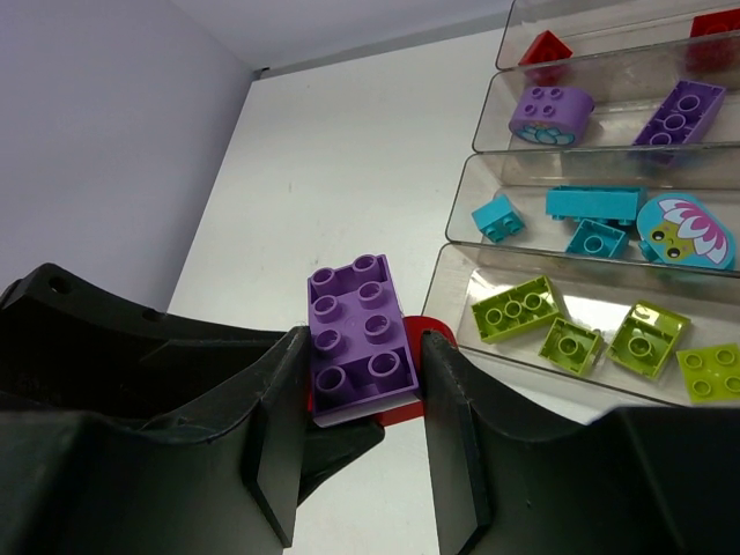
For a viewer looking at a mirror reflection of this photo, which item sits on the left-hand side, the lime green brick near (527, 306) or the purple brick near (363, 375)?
the lime green brick
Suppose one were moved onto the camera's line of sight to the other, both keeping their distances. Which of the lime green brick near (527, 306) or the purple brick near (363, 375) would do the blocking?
the purple brick
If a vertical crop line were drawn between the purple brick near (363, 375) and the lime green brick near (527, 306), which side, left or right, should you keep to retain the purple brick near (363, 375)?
left
